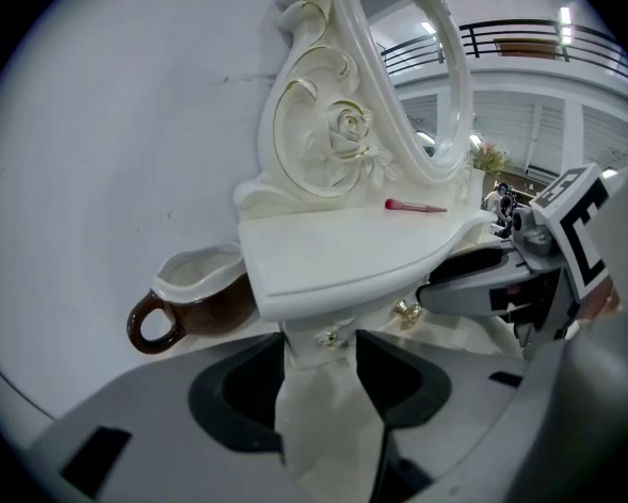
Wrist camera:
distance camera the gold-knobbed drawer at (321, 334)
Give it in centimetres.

8.9 centimetres from the camera.

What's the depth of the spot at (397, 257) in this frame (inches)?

3.4 inches from the camera.

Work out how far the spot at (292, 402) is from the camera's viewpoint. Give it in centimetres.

8.7 centimetres.

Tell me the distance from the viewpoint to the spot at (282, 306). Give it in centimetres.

Around 6.0 centimetres.

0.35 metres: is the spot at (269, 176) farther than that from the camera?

no

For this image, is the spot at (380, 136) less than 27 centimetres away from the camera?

yes

